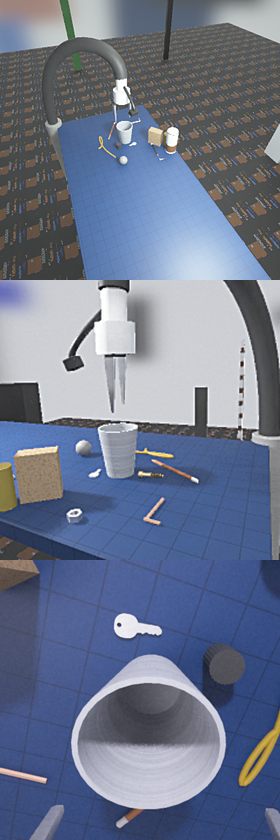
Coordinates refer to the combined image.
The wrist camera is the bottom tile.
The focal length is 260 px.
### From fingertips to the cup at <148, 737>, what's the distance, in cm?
10 cm

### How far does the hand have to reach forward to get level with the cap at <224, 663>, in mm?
115 mm

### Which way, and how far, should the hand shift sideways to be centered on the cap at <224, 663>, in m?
Right 0.04 m

